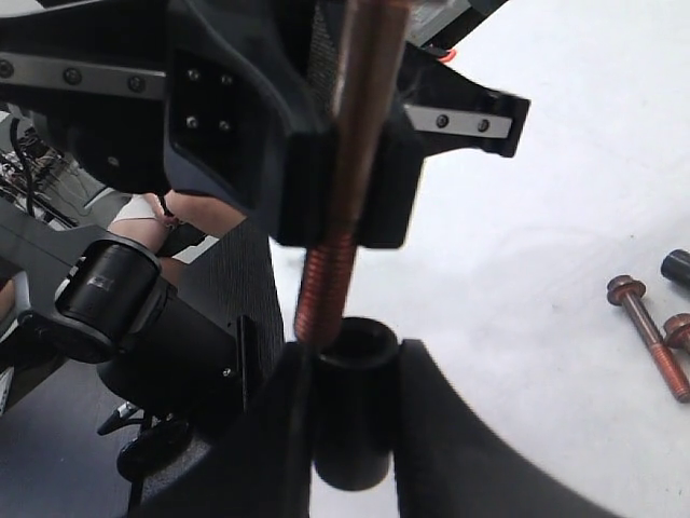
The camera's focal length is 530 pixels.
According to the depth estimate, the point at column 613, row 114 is 0.41 metres from the camera.
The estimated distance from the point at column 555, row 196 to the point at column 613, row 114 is 0.08 metres.
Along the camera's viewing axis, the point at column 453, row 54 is 0.64 metres out.
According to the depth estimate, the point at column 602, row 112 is 0.42 metres from the camera.
